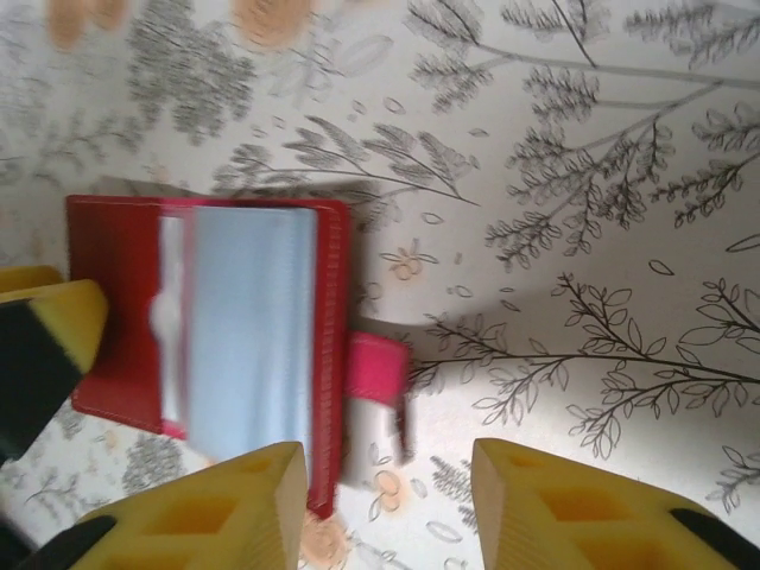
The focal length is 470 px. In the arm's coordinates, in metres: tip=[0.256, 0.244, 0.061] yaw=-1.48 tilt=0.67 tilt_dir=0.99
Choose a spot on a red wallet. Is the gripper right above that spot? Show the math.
Red wallet: pixel (112, 228)
Spot straight below the gripper: (477, 399)
Error right in the image ≈ -0.157 m
Error up in the image ≈ 0.059 m
Image right, in the arm's axes = (cos(yaw), sin(yaw)) = (cos(-1.48), sin(-1.48)) = (0.091, -0.996)
Image up, in the arm's axes = (-sin(yaw), cos(yaw)) = (0.996, 0.091)
Move = error right * image right + error up * image up = -0.157 * (0.091, -0.996) + 0.059 * (0.996, 0.091) = (0.044, 0.162) m
Target = tip + move = (0.256, 0.244) + (0.044, 0.162) = (0.300, 0.406) m
Length of the move = sqrt(0.044^2 + 0.162^2) = 0.168 m
Lined up (within 0.02 m)? 0.168 >= 0.02, so no
